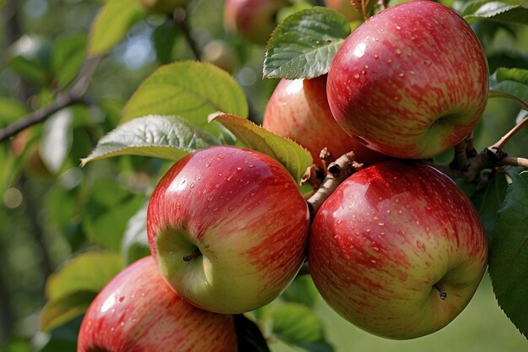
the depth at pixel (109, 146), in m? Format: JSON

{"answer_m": 0.420}

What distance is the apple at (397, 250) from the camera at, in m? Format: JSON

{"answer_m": 0.365}

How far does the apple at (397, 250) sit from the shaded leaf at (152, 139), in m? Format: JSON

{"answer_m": 0.129}

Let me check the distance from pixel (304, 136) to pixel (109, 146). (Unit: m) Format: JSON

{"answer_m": 0.089}

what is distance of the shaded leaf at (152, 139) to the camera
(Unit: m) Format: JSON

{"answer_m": 0.425}

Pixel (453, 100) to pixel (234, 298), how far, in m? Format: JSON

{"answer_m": 0.118}

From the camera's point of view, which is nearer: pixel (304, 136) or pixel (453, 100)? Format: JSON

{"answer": "pixel (453, 100)"}

